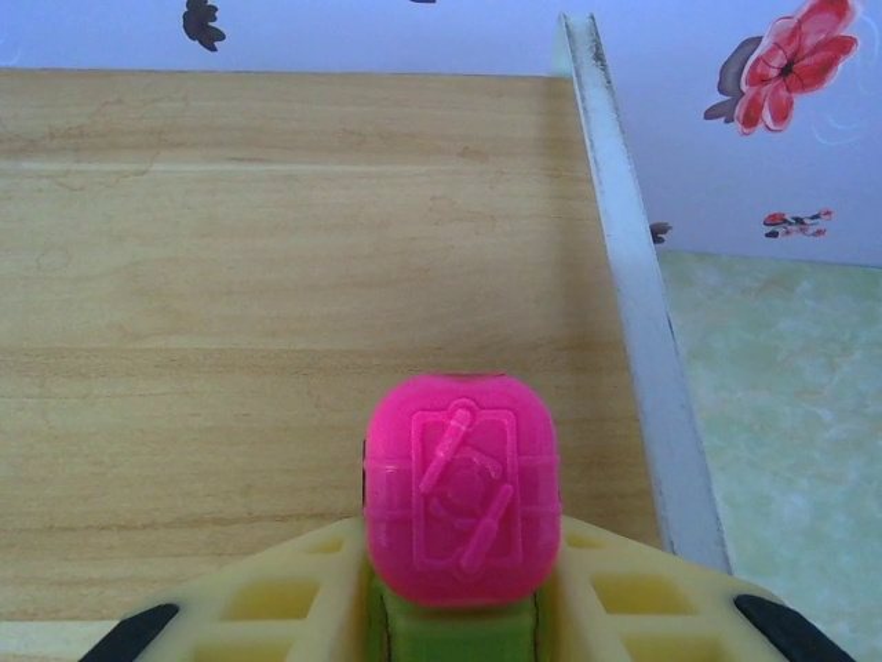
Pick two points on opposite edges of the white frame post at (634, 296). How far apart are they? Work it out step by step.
True size ≈ 1.1 cm
Edges: (618, 300), (665, 289)
Apparent size = √((665 − 618)² + (300 − 289)²) = 48 px
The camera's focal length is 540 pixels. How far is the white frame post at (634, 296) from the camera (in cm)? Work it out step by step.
Distance from the camera = focal length × true size / apparent size = 540 × 1.1 / 48 = 12.4 cm
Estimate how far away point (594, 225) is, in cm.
17.1
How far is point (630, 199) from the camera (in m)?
0.143
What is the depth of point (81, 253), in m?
0.161
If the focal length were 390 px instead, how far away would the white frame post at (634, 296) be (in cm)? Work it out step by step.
Distance from the camera = focal length × true size / apparent size = 390 × 1.1 / 48 = 8.9 cm
